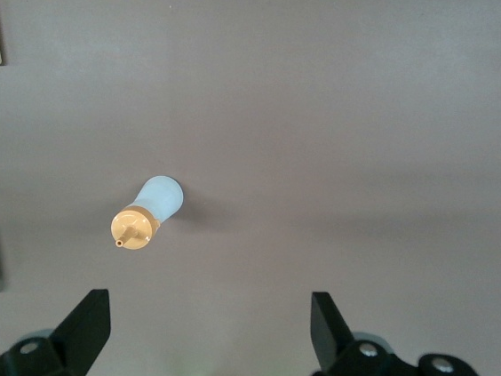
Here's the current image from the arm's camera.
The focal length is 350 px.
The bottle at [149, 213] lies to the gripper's left.
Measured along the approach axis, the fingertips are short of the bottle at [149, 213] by 27.6 cm.
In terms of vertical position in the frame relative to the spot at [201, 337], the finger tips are further up.
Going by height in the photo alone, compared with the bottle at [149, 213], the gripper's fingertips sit lower.
